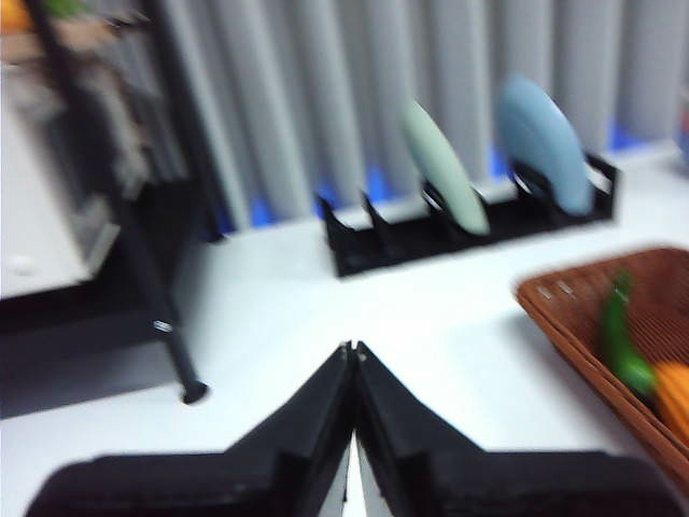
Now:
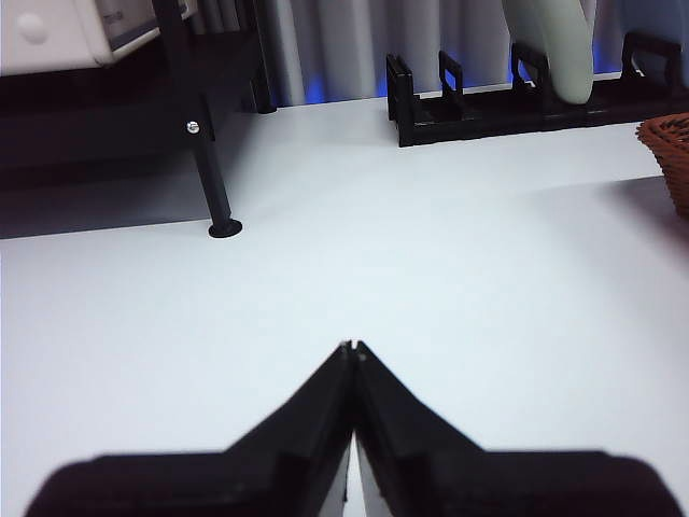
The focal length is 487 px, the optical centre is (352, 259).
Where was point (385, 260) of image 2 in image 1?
hidden
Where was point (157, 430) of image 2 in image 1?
out of view
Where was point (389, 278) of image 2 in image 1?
hidden
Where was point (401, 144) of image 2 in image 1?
[339, 274]
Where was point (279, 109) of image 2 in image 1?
[229, 239]
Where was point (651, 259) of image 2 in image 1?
[535, 394]
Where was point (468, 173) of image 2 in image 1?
[395, 308]
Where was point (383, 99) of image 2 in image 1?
[321, 222]
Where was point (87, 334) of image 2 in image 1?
out of view
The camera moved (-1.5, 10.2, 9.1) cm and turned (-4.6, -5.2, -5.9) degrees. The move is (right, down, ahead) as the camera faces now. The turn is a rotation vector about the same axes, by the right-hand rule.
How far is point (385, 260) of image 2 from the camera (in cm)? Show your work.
Match in image 1: hidden, so can't triangulate
Estimated depth ~ 36.0 cm
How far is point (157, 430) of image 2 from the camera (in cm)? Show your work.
Match in image 1: out of view, so can't triangulate
Estimated depth ~ 24.6 cm
